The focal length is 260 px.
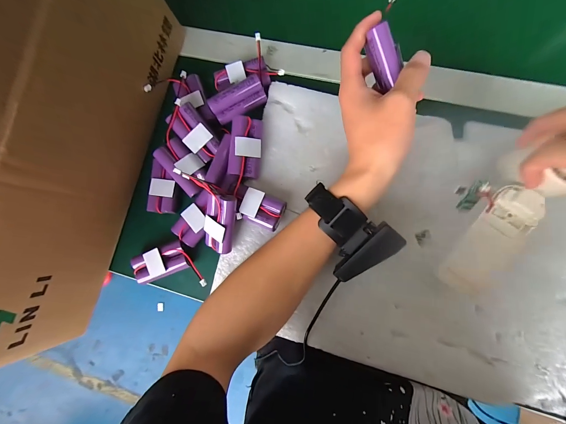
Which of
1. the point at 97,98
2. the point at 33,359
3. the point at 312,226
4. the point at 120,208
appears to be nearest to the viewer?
the point at 312,226

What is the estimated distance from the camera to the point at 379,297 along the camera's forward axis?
0.916 feet

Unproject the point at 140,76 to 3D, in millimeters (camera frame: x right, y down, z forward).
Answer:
(-158, -150, 290)

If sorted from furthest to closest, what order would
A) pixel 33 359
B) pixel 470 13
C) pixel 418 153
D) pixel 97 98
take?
pixel 33 359 → pixel 470 13 → pixel 418 153 → pixel 97 98

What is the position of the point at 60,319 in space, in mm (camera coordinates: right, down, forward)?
(-236, 114, 272)

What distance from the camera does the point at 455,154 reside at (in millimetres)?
288

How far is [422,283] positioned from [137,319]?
1.23 metres

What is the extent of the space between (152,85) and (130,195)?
13.6cm

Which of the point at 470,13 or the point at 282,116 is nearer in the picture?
the point at 282,116

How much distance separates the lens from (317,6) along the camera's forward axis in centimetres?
78.2

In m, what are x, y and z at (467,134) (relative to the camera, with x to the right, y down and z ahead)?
(0.204, -0.086, 0.294)

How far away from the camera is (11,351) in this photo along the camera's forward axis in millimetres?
229

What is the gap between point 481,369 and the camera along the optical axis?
0.26 m

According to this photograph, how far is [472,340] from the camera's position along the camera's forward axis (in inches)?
10.27

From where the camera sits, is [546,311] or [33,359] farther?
[33,359]

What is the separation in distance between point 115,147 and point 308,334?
29.9 centimetres

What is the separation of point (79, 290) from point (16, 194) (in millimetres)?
139

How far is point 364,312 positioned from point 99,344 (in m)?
1.21

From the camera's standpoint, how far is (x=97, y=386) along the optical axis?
3.416 ft

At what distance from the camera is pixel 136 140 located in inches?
12.37

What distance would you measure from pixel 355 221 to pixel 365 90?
11.0cm

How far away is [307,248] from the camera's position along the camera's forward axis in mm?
233

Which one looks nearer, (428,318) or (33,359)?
(428,318)
